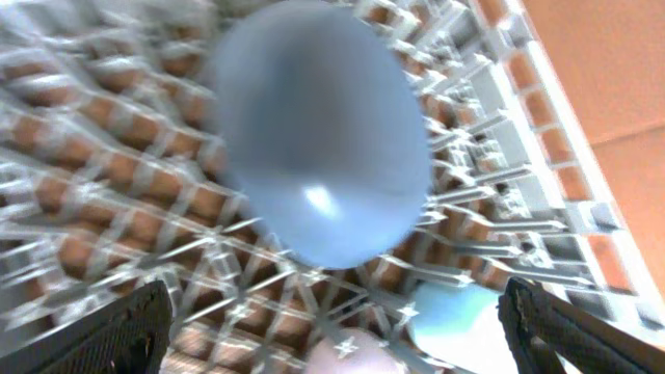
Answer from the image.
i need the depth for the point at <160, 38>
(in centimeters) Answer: About 29.3 cm
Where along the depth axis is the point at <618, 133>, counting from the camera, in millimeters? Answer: About 352 mm
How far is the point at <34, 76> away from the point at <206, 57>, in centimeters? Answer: About 13.6 cm
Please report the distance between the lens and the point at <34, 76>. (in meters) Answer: About 0.273 m
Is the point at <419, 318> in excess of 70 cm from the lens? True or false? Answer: False
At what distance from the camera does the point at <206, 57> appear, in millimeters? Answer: About 314 mm
